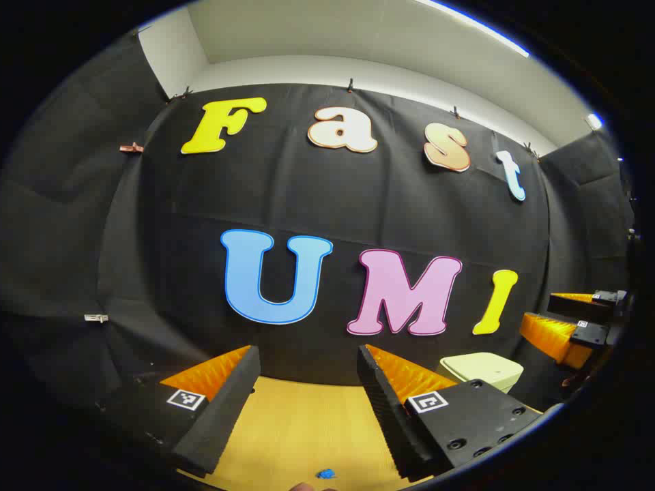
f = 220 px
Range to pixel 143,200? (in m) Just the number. 0.566
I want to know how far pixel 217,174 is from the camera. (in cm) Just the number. 59.9
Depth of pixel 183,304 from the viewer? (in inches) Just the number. 22.3
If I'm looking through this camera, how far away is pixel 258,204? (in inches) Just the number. 23.9
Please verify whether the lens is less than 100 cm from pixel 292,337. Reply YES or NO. YES.
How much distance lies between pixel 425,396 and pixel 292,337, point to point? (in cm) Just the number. 62.4
